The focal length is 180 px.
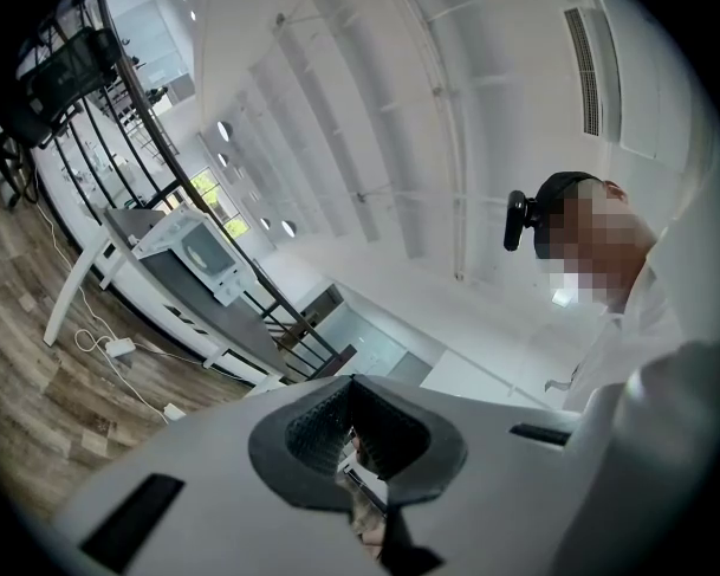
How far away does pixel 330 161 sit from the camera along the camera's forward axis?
3.591 m

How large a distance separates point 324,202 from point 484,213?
411.6cm

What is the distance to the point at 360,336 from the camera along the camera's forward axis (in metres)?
5.346

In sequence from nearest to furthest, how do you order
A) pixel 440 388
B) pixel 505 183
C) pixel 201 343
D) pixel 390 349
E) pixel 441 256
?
pixel 201 343 < pixel 505 183 < pixel 440 388 < pixel 441 256 < pixel 390 349

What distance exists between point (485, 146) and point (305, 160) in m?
4.217

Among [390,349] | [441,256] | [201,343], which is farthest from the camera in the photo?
[390,349]

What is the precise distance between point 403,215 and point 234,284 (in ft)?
10.360

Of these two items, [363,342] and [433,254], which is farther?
[363,342]

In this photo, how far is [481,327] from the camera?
2540 mm

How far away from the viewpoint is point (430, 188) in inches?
100.41

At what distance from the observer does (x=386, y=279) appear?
3958mm

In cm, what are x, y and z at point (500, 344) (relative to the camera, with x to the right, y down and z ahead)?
(211.0, 84.9, 224.2)

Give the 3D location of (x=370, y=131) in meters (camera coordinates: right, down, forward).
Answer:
(0.207, -2.693, 2.503)

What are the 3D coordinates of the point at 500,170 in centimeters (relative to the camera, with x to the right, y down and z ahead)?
(167.6, -137.6, 158.5)

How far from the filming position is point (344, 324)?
571.8cm

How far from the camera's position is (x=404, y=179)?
277.6cm

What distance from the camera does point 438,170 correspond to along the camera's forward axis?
225.2 cm

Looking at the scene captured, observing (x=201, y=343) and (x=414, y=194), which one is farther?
(x=414, y=194)

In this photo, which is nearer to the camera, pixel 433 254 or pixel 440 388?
pixel 440 388

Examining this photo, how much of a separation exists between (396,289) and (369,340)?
2197mm

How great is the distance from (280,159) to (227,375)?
5669 millimetres

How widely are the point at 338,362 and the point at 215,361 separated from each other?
193.3cm

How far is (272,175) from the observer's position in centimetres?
513.8
